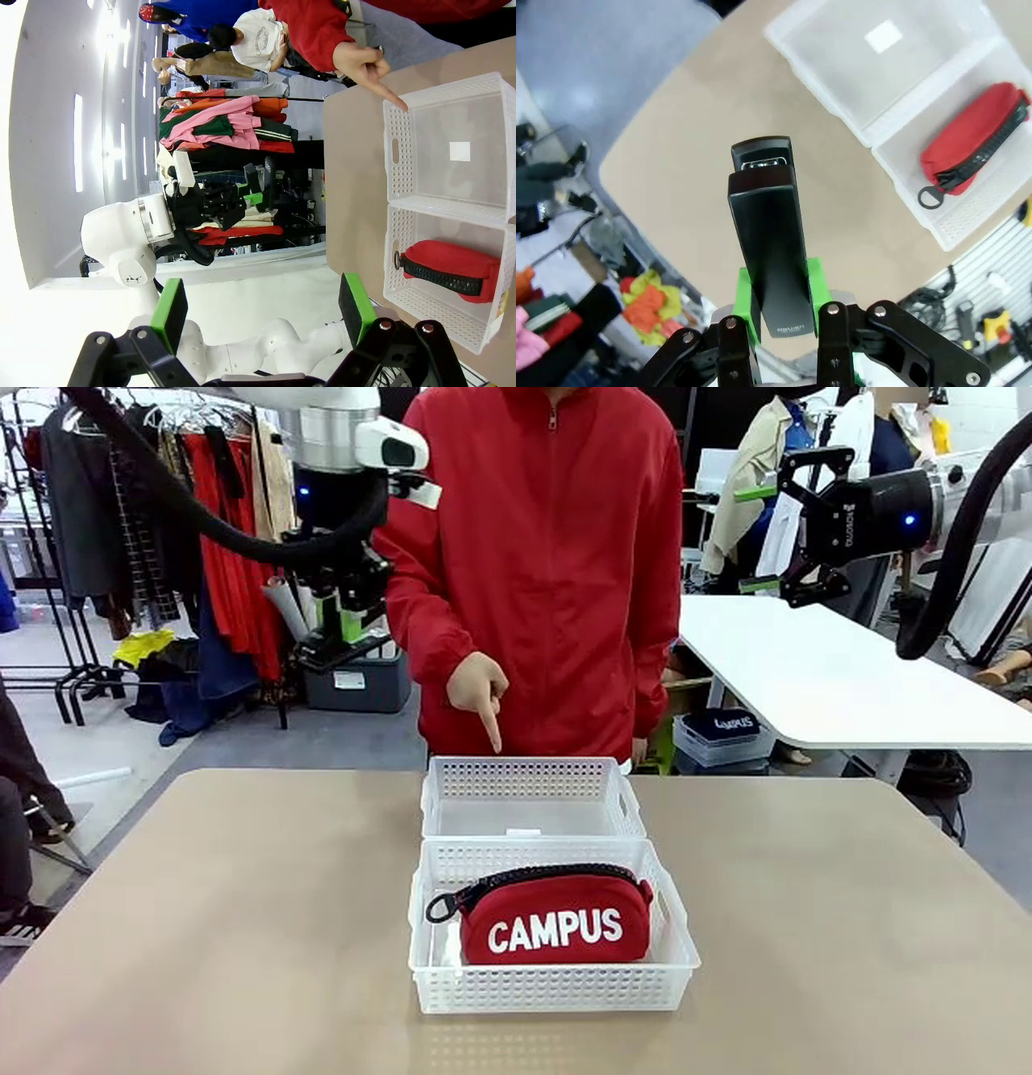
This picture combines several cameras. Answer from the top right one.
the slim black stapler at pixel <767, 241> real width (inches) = 1
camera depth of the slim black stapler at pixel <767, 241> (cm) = 12
